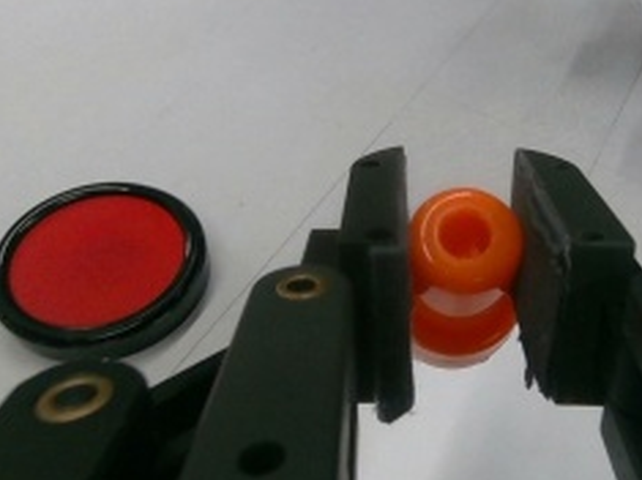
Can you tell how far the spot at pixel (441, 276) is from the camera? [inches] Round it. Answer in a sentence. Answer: I'd estimate 4 inches.
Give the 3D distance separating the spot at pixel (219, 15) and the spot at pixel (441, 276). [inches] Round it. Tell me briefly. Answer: About 11 inches.
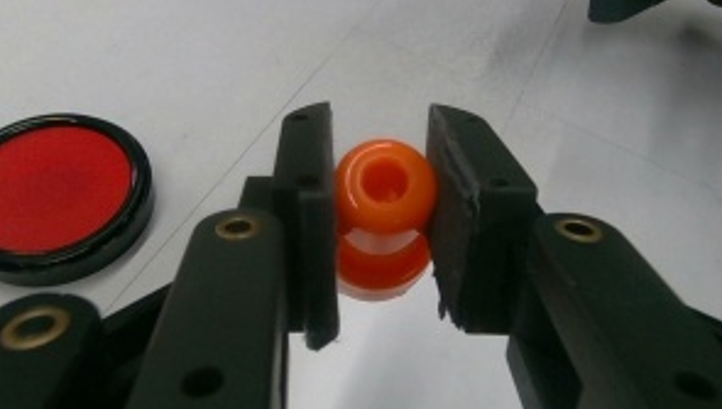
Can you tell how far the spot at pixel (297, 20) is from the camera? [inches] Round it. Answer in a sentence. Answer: I'd estimate 11 inches.
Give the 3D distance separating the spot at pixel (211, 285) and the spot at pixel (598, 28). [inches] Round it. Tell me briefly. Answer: About 12 inches.
